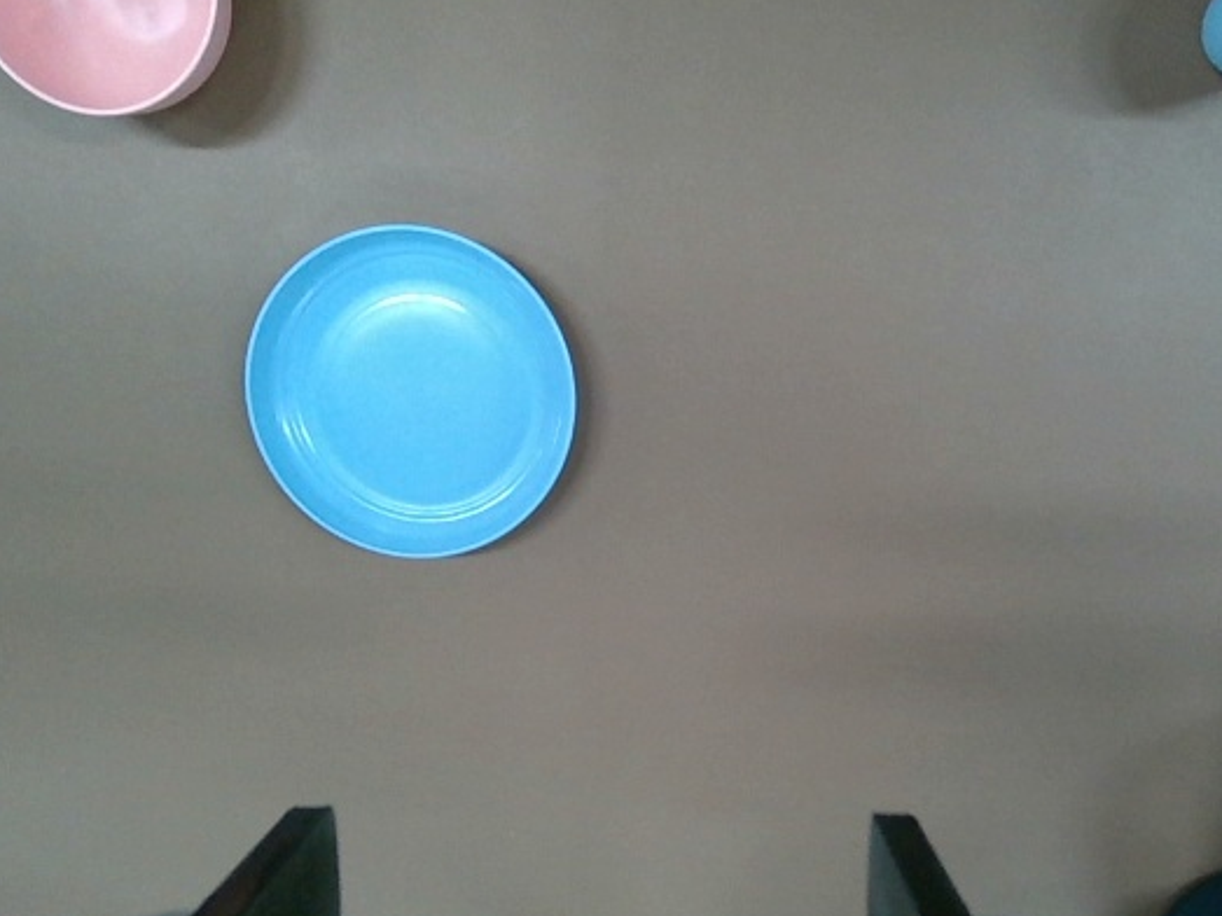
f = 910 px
Input: Any idea how wide the blue dish at <410, 368> is? (in inches)
Output: Around 7.8 inches, I'd say.
Input: What's the depth of the pink dish at <108, 29> in this frame? (in inches)
Output: 19.9 inches or so.
Input: Give the depth of the blue dish at <410, 368> relative to the camera. (in inches)
Output: It's 21.7 inches away.
